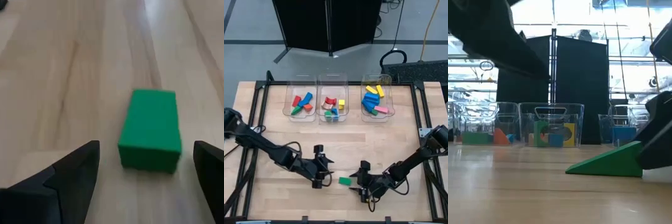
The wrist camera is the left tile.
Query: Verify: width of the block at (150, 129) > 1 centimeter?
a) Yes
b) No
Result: a) Yes
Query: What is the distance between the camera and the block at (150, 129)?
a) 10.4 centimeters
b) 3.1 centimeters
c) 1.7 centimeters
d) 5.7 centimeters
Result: a) 10.4 centimeters
